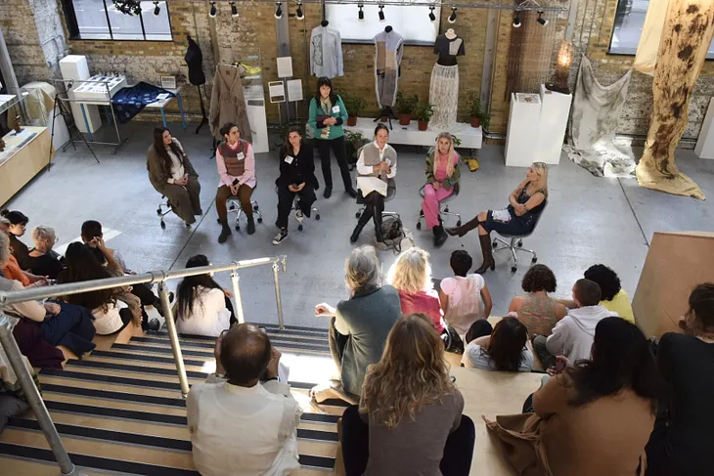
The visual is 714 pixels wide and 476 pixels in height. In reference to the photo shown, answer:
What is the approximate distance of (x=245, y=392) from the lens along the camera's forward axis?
8.04 ft

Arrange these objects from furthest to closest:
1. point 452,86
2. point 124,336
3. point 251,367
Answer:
1. point 452,86
2. point 124,336
3. point 251,367

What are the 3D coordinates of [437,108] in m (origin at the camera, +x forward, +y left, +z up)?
(8.59, -1.09, 1.75)

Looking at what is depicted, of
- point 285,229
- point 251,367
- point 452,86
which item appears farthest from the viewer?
point 452,86

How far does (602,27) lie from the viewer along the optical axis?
817cm

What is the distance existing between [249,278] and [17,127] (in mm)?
4157

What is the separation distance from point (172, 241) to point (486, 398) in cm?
443

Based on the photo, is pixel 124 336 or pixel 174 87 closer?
pixel 124 336

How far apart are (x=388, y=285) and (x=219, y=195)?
12.6ft

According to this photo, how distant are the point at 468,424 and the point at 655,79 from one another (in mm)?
6585

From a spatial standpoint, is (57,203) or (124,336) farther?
(57,203)

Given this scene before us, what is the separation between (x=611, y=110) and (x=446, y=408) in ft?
23.8

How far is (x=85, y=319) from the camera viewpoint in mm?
4262

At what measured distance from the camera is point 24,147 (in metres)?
7.89

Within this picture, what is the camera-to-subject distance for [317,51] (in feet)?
27.8

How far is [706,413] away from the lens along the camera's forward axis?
8.91 feet

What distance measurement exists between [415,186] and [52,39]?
5.59m

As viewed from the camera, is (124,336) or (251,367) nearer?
(251,367)

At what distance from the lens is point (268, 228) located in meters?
7.18

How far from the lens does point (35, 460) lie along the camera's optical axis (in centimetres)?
253

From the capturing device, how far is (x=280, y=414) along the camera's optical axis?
2.47 m

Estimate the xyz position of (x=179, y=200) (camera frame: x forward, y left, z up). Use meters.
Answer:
(6.95, 1.95, 0.41)

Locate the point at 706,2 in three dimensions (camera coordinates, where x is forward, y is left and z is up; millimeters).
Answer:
(7031, -3878, 2614)
